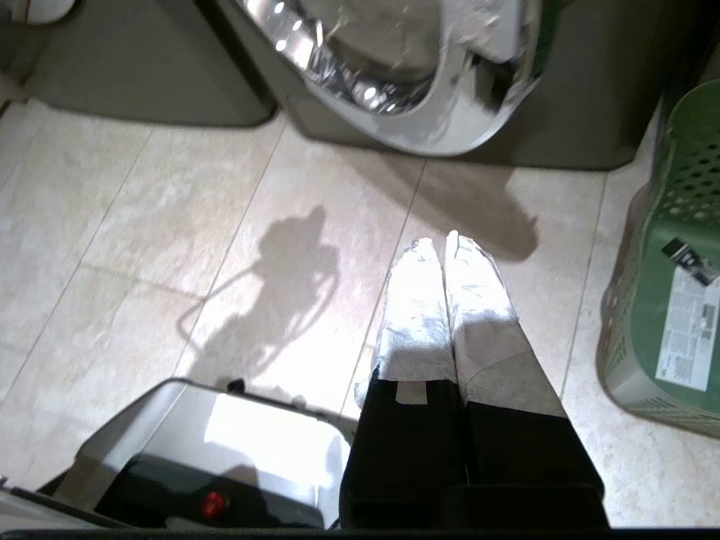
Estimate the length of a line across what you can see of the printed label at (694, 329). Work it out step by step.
Physical span ≈ 7.4 cm
Edge pixels: (665, 324), (715, 333)
Span in the image = sqrt((715 - 665)^2 + (333 - 324)^2) = 51 px
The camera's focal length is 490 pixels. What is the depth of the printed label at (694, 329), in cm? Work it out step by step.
Distance = focal length * physical span / span in the image = 490 * 7.4 / 51 = 71.1 cm
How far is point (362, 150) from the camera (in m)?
1.008
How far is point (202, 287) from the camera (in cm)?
95.8
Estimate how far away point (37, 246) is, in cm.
108.5
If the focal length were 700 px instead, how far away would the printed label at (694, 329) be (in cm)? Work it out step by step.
Distance = focal length * physical span / span in the image = 700 * 7.4 / 51 = 101.6 cm
